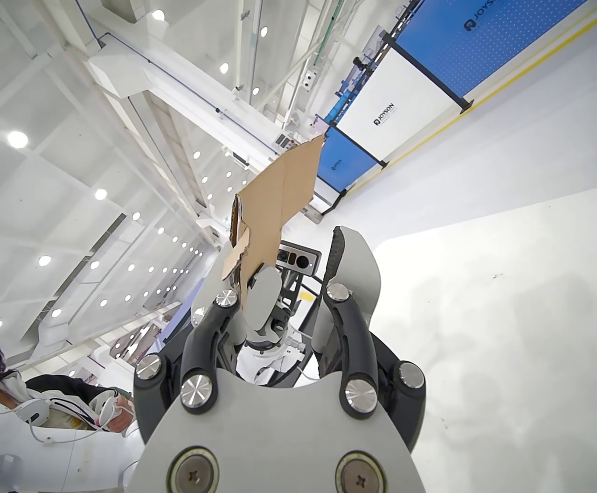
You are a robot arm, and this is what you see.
> What's the depth to pixel (449, 393) in feet? A rough figure will do.
1 ft
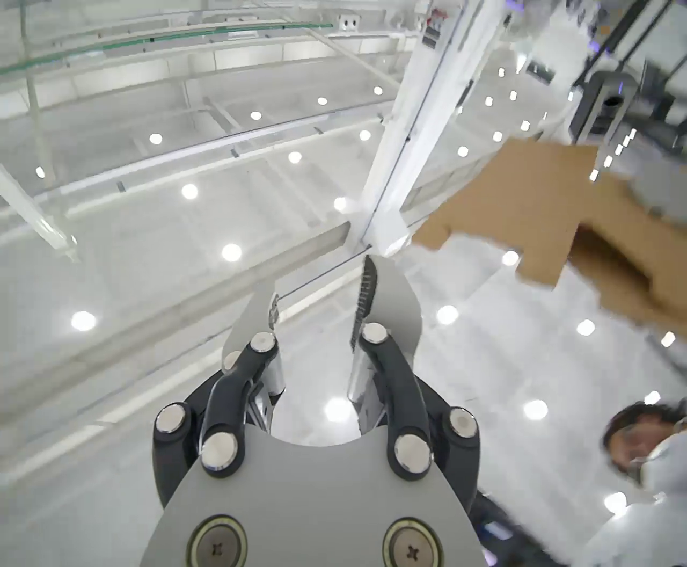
> What's the depth to pixel (523, 509) in feet? A rough figure will do.
9 ft
